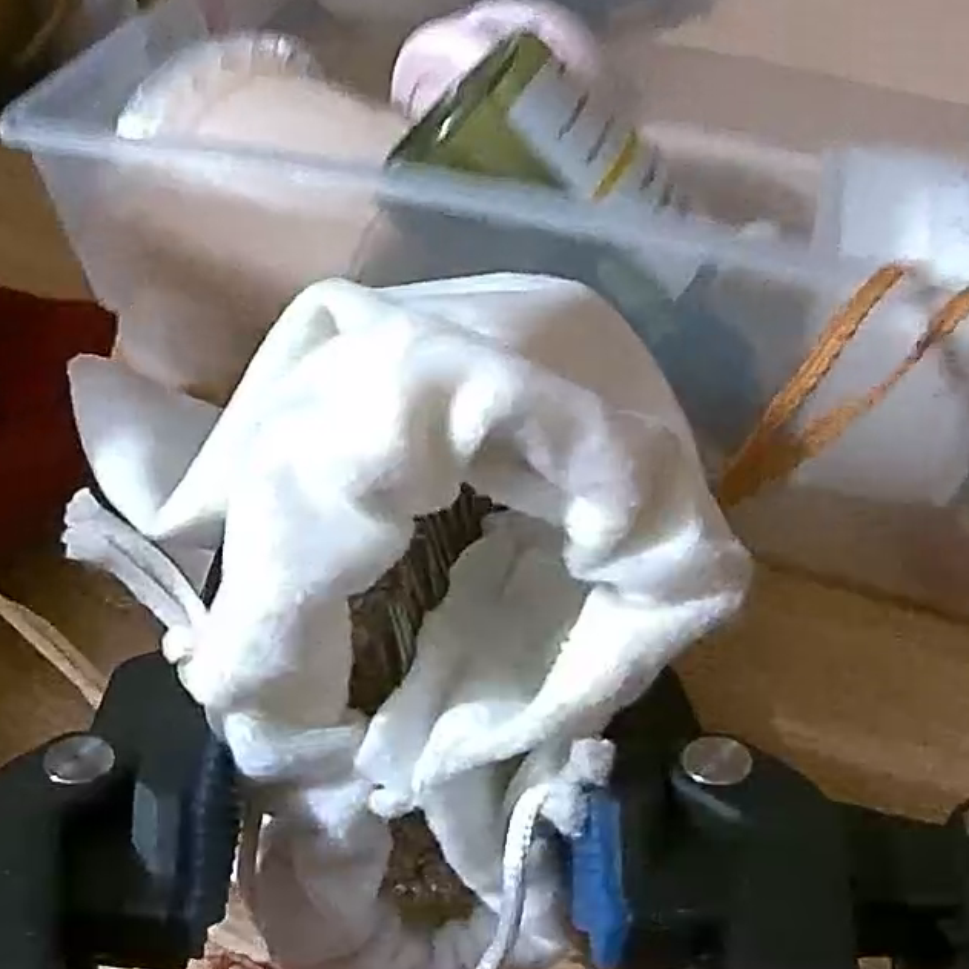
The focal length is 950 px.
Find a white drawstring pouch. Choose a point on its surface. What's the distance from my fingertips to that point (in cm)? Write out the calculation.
Where the fingertips would meet: pixel (395, 611), depth ~ 12.9 cm
White drawstring pouch: pixel (370, 404), depth ~ 7.6 cm
Ahead = object depth - fingertip depth = 7.6 - 12.9 = -5.3 cm
Right of the fingertips ~ -0.2 cm
Down from the fingertips ~ -3.2 cm
Total distance = sqrt(ahead**2 + right**2 + down**2) = sqrt((-5.3)**2 + (-0.2)**2 + (-3.2)**2) = 6.2 cm
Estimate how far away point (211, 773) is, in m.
0.079
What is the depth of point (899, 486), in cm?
13.8
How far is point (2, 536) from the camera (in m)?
0.181
